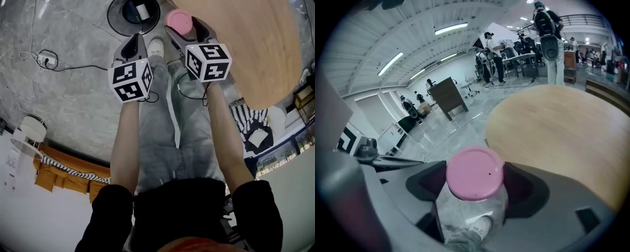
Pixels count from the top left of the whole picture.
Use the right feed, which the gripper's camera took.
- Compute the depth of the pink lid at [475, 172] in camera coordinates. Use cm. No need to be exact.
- 8 cm
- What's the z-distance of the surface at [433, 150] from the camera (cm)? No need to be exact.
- 100 cm
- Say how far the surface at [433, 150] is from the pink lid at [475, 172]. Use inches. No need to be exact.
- 45 in
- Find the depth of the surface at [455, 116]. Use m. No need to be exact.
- 1.61 m
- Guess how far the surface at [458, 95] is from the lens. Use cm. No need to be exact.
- 133 cm
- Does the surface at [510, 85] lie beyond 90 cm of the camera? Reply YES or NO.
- YES
